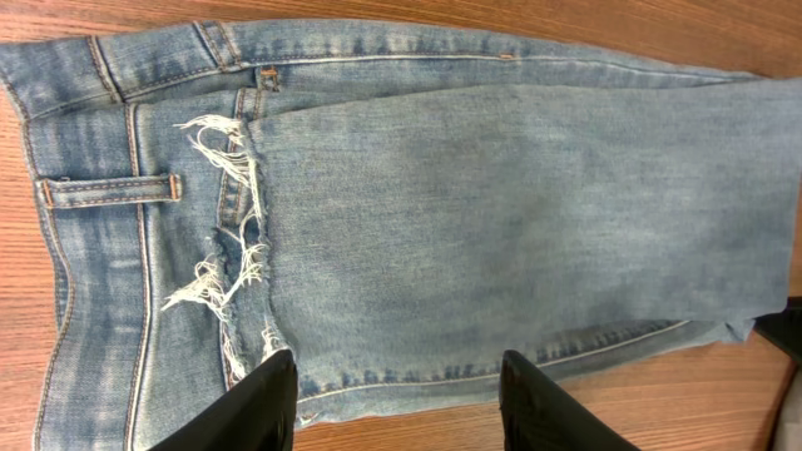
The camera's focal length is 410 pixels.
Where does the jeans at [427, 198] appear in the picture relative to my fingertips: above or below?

Above

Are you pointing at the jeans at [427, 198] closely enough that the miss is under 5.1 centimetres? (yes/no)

Yes

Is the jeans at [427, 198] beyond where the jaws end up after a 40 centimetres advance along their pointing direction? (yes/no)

No

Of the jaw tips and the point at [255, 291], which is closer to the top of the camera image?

The point at [255, 291]

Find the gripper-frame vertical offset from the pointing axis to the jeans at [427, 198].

2.1 centimetres down

